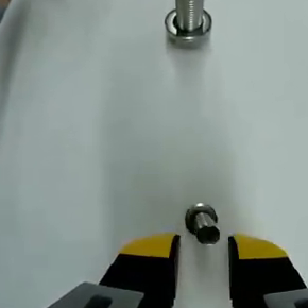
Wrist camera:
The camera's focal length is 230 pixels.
Operator: What is the distance between the camera and the large bolt @ (188, 5)? Use a full sentence.
Robot: The camera depth at the large bolt @ (188, 5) is 120 mm.
Operator: What is the distance between the camera and the spot at (99, 116)? Use a full sentence.
Robot: The camera depth at the spot at (99, 116) is 161 mm.
Operator: What is the distance between the camera and the spot at (186, 275)? Use a full sentence.
Robot: The camera depth at the spot at (186, 275) is 133 mm.
Operator: What is the distance between the camera and the spot at (114, 122)? Use a full sentence.
Robot: The camera depth at the spot at (114, 122) is 159 mm.
Operator: What is the distance between the camera and the spot at (296, 64)? Use a full sentence.
Robot: The camera depth at the spot at (296, 64) is 143 mm.
Operator: What is the distance between the camera and the spot at (268, 195)? Use a full sentence.
Robot: The camera depth at the spot at (268, 195) is 133 mm.
